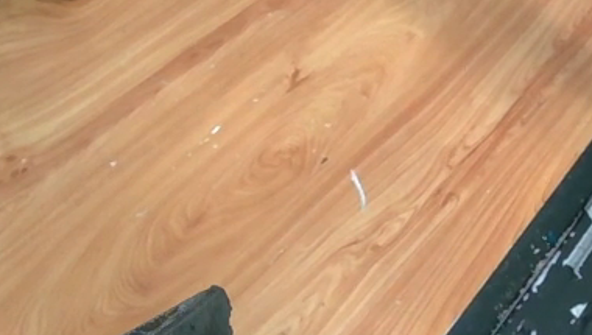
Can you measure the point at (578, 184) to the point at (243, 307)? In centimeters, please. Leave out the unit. 28
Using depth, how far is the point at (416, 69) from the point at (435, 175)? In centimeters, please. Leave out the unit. 10
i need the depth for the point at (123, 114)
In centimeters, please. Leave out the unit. 48
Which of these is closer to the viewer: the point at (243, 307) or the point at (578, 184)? point at (243, 307)
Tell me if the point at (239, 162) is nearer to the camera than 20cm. no
